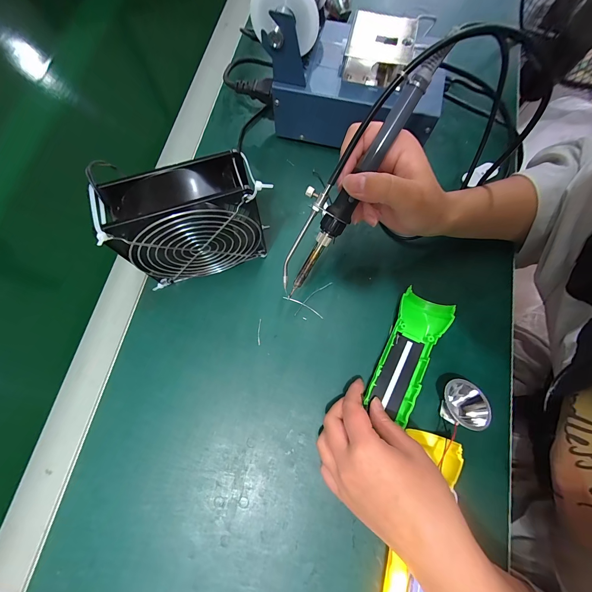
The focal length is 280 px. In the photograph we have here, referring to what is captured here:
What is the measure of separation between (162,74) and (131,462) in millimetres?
976

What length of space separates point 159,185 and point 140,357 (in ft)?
0.568

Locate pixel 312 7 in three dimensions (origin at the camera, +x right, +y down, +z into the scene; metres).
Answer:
(0.015, -0.258, 0.256)

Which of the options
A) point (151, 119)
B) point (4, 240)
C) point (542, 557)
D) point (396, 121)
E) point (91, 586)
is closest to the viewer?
point (396, 121)

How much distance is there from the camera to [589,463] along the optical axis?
21.0 cm

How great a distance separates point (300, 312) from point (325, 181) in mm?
169

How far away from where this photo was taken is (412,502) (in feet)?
0.630

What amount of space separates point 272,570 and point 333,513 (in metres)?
0.070

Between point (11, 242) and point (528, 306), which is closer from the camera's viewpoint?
point (11, 242)

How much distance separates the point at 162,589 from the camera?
0.246m

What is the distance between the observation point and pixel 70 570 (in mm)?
246

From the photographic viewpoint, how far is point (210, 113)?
0.387 m

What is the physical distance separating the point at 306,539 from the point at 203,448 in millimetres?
123

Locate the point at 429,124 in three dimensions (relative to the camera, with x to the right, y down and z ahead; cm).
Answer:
(13.9, -17.9, 29.7)

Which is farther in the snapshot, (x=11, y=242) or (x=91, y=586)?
(x=11, y=242)

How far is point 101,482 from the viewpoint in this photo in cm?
26.5

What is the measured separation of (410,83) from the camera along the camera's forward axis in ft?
0.633

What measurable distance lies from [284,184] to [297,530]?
1.180 ft

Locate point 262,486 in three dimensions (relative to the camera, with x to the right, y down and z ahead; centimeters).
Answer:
(-3.1, 17.7, 26.5)

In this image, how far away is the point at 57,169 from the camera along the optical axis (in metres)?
0.656

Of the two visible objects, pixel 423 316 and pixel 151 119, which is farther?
pixel 151 119

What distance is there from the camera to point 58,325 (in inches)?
26.35

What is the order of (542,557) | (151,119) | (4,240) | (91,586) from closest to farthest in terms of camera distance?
(91,586), (542,557), (4,240), (151,119)
